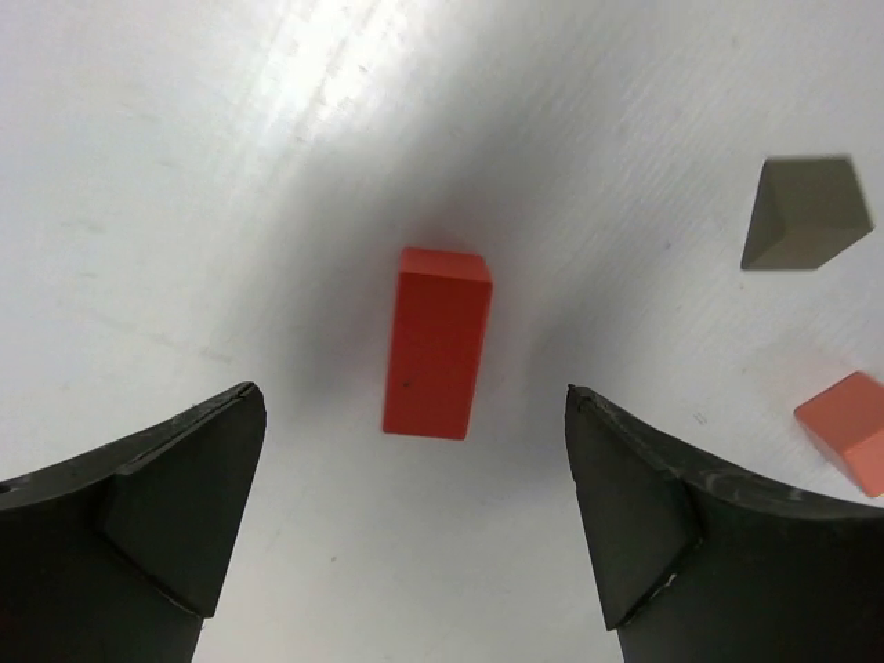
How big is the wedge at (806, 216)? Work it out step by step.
Physical span ≈ 3.9 cm
Edge pixels: (806, 158), (806, 270)
Span in pixels = 270 - 158 = 112 px
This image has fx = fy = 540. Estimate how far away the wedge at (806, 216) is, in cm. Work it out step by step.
Distance = focal length · physical span / span in pixels = 540 · 3.9 / 112 = 18.8 cm
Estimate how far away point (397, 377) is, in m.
0.18
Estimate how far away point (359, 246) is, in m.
0.19
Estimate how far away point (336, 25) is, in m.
0.16
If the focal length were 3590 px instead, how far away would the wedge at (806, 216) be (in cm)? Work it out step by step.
Distance = focal length · physical span / span in pixels = 3590 · 3.9 / 112 = 125.0 cm
